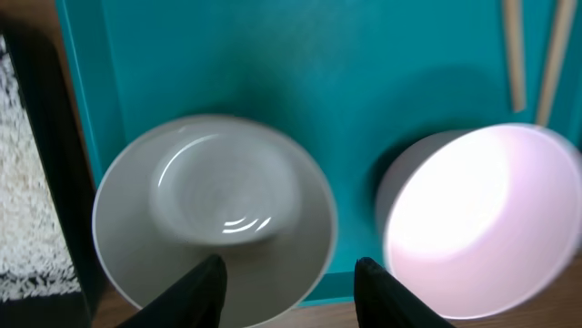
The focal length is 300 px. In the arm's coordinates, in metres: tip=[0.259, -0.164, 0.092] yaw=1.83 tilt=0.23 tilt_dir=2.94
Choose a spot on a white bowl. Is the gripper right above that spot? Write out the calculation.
White bowl: pixel (215, 188)
Where the gripper would land: (274, 180)
Offset right in the picture ≈ -0.038 m
Offset up in the picture ≈ -0.006 m
Picture right, in the arm's axes = (cos(yaw), sin(yaw)) = (cos(1.83), sin(1.83)) = (-0.256, 0.967)
Picture up, in the arm's axes = (-sin(yaw), cos(yaw)) = (-0.967, -0.256)
Move = offset right × picture right + offset up × picture up = -0.038 × (-0.256, 0.967) + (-0.006) × (-0.967, -0.256) = (0.016, -0.035) m
New position = tip + move = (0.259, -0.164) + (0.016, -0.035) = (0.275, -0.199) m
Distance to move = √(0.016² + (-0.035)²) = 0.038 m
Lined up (within 0.02 m)? 0.038 ≥ 0.02, so no
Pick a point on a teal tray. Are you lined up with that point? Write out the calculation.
Teal tray: pixel (365, 74)
Where the gripper would land: (274, 180)
Offset right in the picture ≈ 0.056 m
Offset up in the picture ≈ 0.066 m
Picture right, in the arm's axes = (cos(yaw), sin(yaw)) = (cos(1.83), sin(1.83)) = (-0.256, 0.967)
Picture up, in the arm's axes = (-sin(yaw), cos(yaw)) = (-0.967, -0.256)
Move = offset right × picture right + offset up × picture up = 0.056 × (-0.256, 0.967) + 0.066 × (-0.967, -0.256) = (-0.078, 0.037) m
New position = tip + move = (0.259, -0.164) + (-0.078, 0.037) = (0.181, -0.127) m
Distance to move = √((-0.078)² + 0.037²) = 0.086 m
Lined up (within 0.02 m)? 0.086 ≥ 0.02, so no
